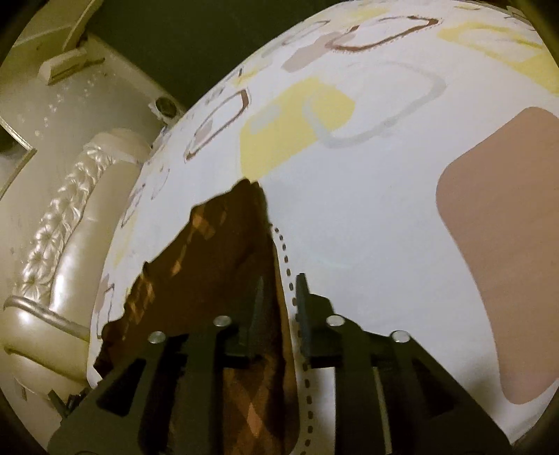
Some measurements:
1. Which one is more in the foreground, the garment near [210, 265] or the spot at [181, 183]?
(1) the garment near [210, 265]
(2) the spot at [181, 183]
(1)
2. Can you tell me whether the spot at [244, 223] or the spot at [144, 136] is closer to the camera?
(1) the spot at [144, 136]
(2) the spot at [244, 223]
(2)
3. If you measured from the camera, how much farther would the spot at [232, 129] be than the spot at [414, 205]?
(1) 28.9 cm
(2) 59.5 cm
(1)
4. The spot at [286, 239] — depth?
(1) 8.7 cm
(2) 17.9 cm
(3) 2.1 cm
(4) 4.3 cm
(2)
